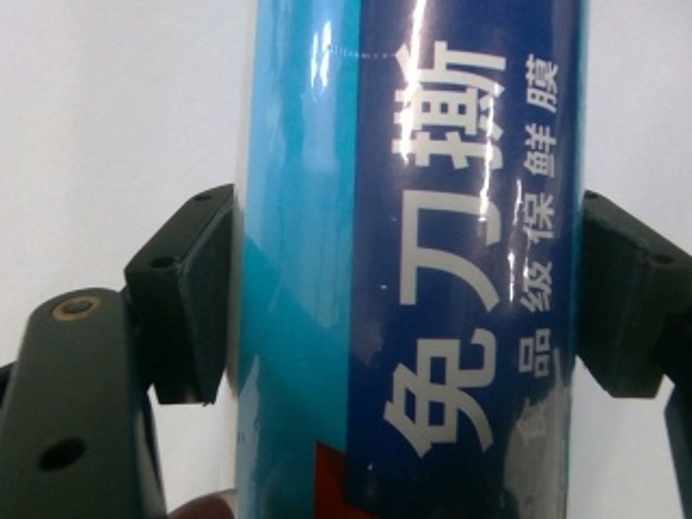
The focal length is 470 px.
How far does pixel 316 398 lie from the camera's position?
6.7cm

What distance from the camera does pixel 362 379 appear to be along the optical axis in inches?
2.56

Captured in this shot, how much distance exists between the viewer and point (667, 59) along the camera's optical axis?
0.19m

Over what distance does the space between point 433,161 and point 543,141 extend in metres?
0.02

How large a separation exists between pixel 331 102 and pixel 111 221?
12.0 centimetres

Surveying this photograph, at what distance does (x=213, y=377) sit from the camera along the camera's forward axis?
0.09 metres

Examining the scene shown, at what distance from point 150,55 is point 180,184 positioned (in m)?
0.05

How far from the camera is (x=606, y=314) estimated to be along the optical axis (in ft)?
0.27

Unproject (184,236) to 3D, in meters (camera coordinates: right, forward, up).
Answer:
(-0.028, 0.084, 0.004)

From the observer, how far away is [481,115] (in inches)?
2.57

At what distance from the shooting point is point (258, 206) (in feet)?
0.24

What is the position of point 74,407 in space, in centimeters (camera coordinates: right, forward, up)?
(-3.2, 5.7, -1.8)

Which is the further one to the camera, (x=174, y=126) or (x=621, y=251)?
(x=174, y=126)

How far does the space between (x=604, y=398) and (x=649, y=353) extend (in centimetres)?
11.5

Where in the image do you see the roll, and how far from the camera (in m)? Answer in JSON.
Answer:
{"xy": [409, 260], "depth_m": 0.064}

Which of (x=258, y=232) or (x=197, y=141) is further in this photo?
(x=197, y=141)

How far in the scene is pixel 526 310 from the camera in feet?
0.22

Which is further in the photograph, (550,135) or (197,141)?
(197,141)
